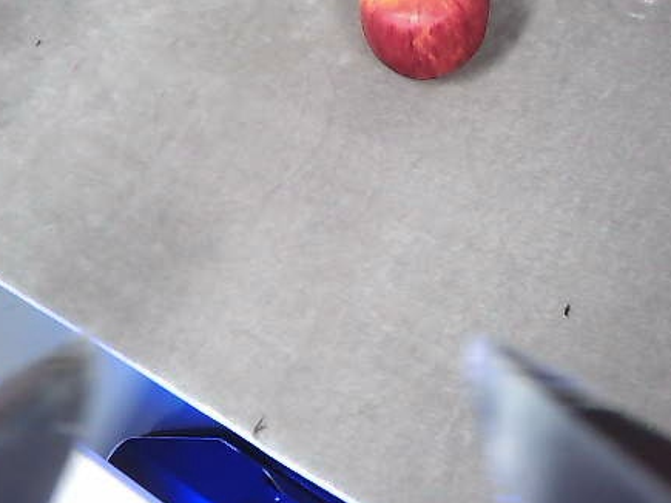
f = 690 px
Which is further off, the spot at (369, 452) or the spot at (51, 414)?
spot at (369, 452)
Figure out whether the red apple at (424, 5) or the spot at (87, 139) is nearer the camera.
red apple at (424, 5)
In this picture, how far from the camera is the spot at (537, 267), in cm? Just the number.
36.0
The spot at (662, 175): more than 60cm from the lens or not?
no
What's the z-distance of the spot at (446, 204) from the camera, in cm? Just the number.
38.1
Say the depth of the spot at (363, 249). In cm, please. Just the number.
38.1
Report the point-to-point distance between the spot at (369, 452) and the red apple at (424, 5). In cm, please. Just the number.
22.5
